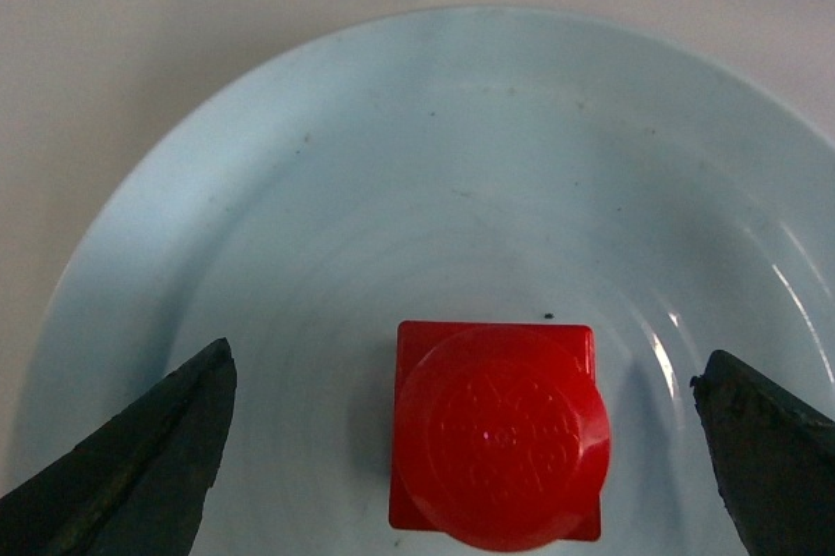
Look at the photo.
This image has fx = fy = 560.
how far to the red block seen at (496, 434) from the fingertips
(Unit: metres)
0.029 m
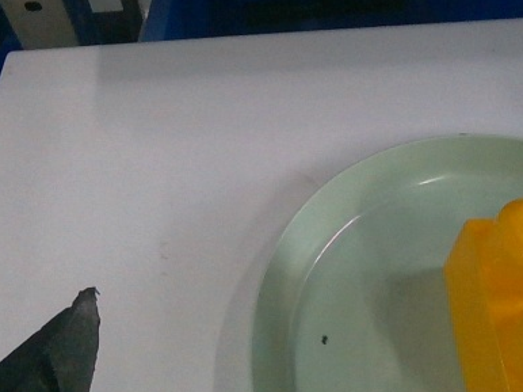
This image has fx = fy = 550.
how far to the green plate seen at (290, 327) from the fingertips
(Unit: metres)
0.106 m
